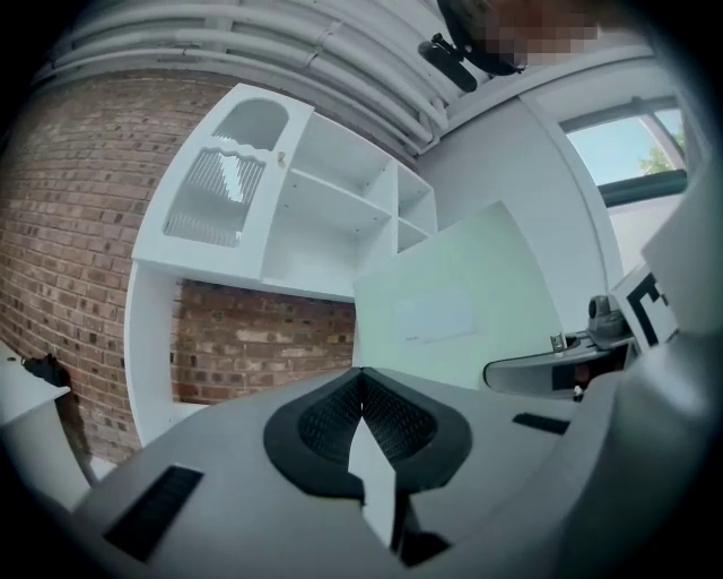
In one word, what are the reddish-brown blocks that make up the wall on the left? Bricks
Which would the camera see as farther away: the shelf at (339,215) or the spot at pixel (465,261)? the shelf at (339,215)
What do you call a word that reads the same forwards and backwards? A palindrome
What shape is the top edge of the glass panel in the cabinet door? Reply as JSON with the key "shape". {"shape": "arched"}
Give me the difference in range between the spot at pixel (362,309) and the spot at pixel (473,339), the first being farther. 110 mm
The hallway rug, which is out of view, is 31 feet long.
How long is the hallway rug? The hallway rug is 31 feet long.
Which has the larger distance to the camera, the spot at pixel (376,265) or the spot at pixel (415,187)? the spot at pixel (415,187)
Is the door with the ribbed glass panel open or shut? It is shut
